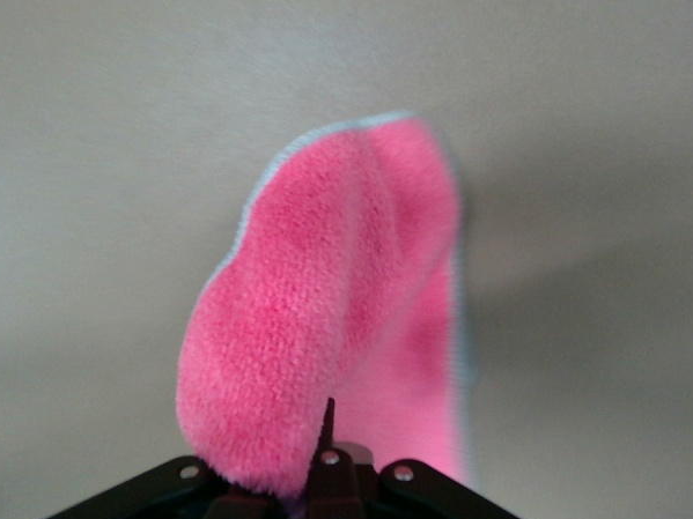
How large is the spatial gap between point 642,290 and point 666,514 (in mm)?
124

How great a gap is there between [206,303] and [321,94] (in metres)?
0.111

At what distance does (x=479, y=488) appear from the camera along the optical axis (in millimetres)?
237

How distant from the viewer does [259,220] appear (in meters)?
0.151

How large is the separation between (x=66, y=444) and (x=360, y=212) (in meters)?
0.238

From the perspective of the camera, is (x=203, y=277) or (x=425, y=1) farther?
(x=203, y=277)

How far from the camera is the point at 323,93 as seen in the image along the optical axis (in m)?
0.198

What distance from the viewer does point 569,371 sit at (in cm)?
21.8

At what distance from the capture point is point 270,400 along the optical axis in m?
0.116

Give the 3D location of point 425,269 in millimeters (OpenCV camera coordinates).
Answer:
(34, 5, 196)

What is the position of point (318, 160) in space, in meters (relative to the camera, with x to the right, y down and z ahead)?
(-0.010, -0.036, 0.162)

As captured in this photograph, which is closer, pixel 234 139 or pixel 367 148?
pixel 367 148

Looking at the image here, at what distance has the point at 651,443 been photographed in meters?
0.222

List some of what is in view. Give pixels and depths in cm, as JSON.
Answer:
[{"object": "cloth", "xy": [339, 317], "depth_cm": 13.7}]

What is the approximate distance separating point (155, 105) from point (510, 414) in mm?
230

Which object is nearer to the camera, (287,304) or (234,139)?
(287,304)

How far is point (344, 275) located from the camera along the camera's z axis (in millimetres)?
143

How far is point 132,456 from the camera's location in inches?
10.21
